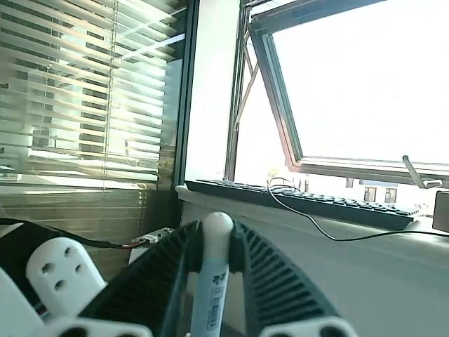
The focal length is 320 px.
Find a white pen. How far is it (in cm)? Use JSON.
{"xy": [212, 280], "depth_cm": 12.7}
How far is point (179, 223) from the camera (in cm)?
80.8
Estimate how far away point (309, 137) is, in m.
1.057
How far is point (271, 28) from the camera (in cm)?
92.6
